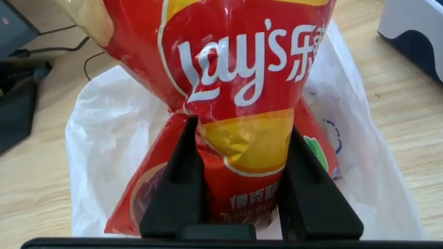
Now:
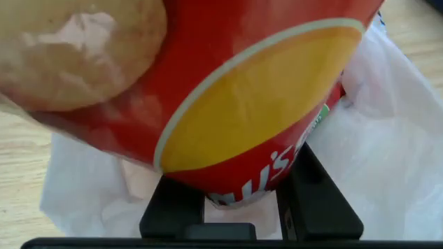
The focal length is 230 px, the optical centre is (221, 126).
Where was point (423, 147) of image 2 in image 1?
[412, 172]
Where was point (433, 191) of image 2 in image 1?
[425, 210]
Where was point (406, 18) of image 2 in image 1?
[389, 57]
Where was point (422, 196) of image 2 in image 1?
[416, 215]
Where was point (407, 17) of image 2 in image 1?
[390, 57]
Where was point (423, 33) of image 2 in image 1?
[404, 70]
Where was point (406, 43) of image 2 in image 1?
[391, 79]
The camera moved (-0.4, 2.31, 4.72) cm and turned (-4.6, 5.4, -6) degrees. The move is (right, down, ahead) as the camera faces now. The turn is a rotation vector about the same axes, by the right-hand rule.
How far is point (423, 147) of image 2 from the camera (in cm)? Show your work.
Same point in image 1: (412, 172)
Lens distortion: small
With the camera's turn undone = (412, 172) rotated by (4.6, -5.4, 6) degrees = (371, 168)
Parallax in x = 371 - 423 = -52 px
Pixels from centre = 371 - 221 = 150 px
Depth = (focal length * move right - pixels from centre * move ahead) / parallax = (230 * (-0.4) - 150 * 4.72) / (-52) = (-92 - 708) / (-52) = -800 / (-52) = 15.4 cm
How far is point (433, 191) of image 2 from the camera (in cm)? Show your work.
Same point in image 1: (425, 210)
Lens distortion: small
With the camera's turn undone = (425, 210) rotated by (4.6, -5.4, 6) degrees = (377, 202)
Parallax in x = 377 - 433 = -56 px
Pixels from centre = 377 - 221 = 156 px
Depth = (focal length * move right - pixels from centre * move ahead) / parallax = (230 * (-0.4) - 156 * 4.72) / (-56) = (-92 - 736.32) / (-56) = -828.32 / (-56) = 14.8 cm
